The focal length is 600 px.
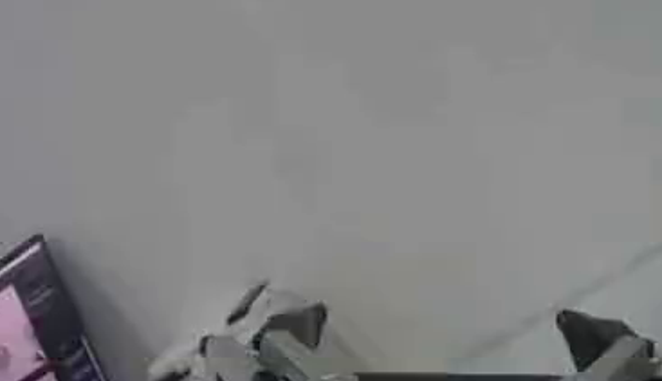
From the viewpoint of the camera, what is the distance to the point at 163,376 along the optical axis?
0.76m

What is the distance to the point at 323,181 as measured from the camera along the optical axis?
76.8 cm

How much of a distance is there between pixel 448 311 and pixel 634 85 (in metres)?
0.36

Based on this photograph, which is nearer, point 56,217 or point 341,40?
point 341,40

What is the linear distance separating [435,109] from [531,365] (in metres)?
0.32

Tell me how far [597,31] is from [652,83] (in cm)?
8.6

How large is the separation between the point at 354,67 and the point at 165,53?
246 millimetres

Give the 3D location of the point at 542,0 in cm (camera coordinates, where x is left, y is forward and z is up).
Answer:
(-23.7, 63.5, 21.3)

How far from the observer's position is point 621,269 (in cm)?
69.0

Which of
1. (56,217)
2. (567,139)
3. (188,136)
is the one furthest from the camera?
(56,217)

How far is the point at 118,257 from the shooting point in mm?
879

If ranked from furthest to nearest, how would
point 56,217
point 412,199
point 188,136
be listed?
point 56,217 → point 188,136 → point 412,199

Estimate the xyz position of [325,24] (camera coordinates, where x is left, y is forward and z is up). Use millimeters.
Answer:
(4, 713, 198)

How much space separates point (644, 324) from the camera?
1.914 feet

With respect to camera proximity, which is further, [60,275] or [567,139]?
[60,275]

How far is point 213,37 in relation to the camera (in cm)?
75.8

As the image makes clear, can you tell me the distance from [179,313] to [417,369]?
1.118ft

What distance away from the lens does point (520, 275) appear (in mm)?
728

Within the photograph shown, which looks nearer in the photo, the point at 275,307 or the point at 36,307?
the point at 275,307

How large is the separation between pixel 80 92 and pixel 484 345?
0.63 meters

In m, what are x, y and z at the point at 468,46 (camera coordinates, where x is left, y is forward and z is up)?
(-0.160, 0.672, 0.168)

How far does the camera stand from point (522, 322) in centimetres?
74.2

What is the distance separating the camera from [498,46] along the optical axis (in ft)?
2.17
